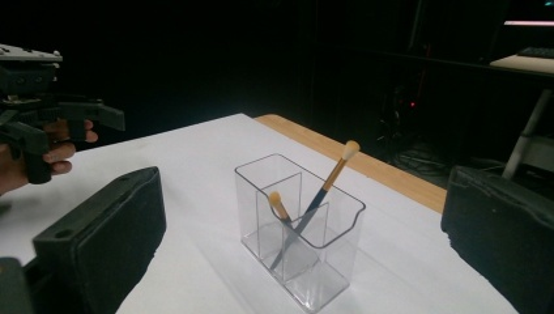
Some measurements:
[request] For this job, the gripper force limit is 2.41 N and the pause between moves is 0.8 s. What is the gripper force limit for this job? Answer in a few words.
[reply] 2.41 N
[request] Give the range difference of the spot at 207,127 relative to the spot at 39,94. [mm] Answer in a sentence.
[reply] My estimate is 328 mm.
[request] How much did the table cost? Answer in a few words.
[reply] Can't tell from the photo.
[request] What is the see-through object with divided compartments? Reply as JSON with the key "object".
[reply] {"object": "clear plastic organizer"}
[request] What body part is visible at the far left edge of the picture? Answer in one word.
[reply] Hand
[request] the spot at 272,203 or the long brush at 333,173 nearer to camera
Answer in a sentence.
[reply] That's the spot at 272,203.
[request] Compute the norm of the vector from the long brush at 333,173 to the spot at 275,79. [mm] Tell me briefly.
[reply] Around 1165 mm, point to point.
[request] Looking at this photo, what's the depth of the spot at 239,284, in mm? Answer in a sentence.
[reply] Its depth is about 295 mm.
